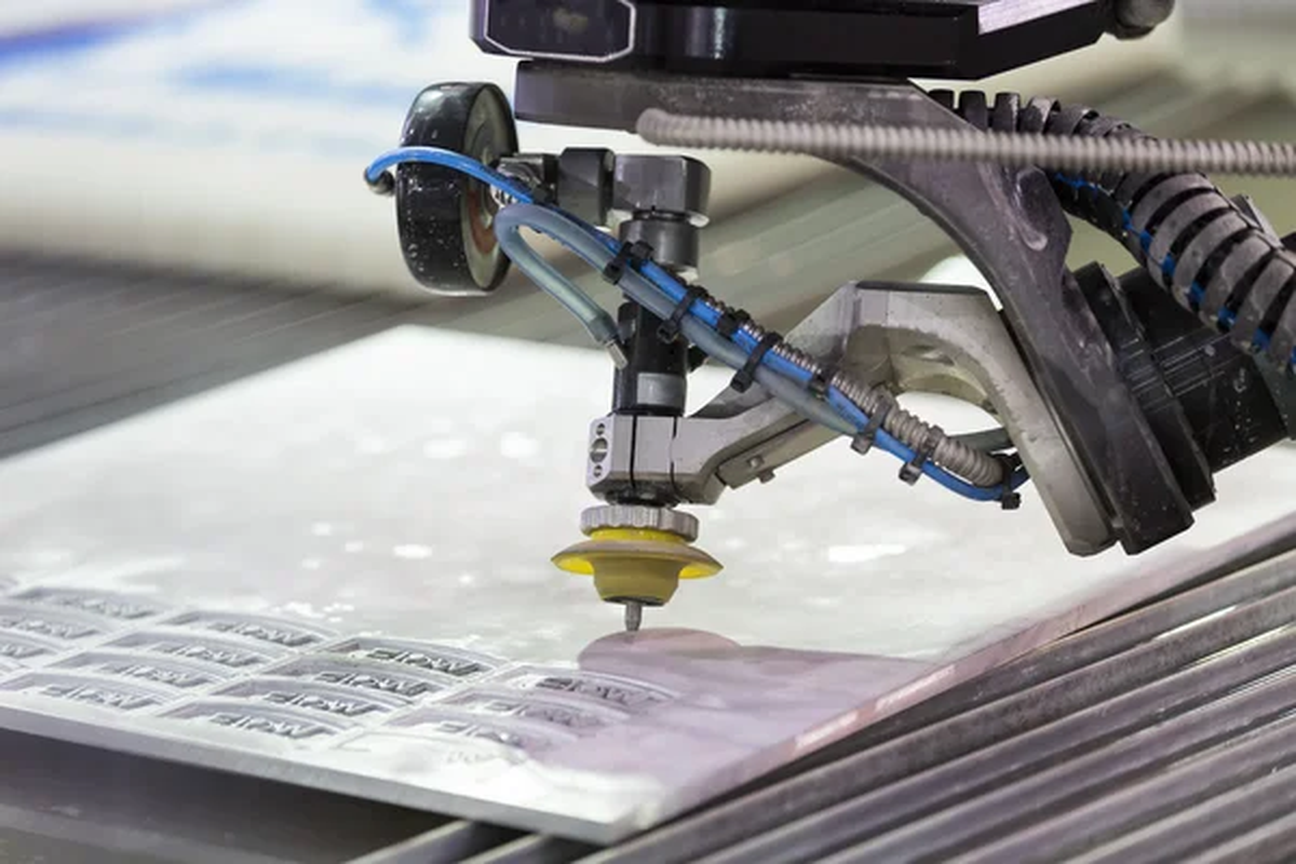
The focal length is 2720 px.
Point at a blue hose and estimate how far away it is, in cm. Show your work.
Location: (670, 297)
Edge pixels: (385, 154), (1001, 497)
Size in pixels = √((1001 - 385)² + (497 - 154)²) = 705 px
Actual size ≈ 30.8 cm
Distance = focal length × actual size / size in pixels = 2720 × 30.8 / 705 = 118.8 cm
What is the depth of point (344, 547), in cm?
146.2
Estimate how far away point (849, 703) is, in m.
1.176
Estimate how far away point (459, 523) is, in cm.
149.7
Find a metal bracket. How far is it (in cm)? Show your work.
Location: (875, 357)
Edge pixels: (595, 435), (1035, 387)
Size in pixels = √((1035 - 595)² + (435 - 387)²) = 443 px
Actual size ≈ 19.5 cm
Distance = focal length × actual size / size in pixels = 2720 × 19.5 / 443 = 119.7 cm
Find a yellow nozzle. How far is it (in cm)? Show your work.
Location: (636, 564)
Edge pixels: (554, 560), (720, 569)
Size in pixels = √((720 - 554)² + (569 - 560)²) = 166 px
Actual size ≈ 7.4 cm
Distance = focal length × actual size / size in pixels = 2720 × 7.4 / 166 = 121.3 cm
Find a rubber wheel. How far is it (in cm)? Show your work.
Location: (452, 195)
Edge pixels: (448, 292), (461, 85)
Size in pixels = √((461 - 448)² + (292 - 85)²) = 207 px
Actual size ≈ 9.3 cm
Distance = focal length × actual size / size in pixels = 2720 × 9.3 / 207 = 122.2 cm
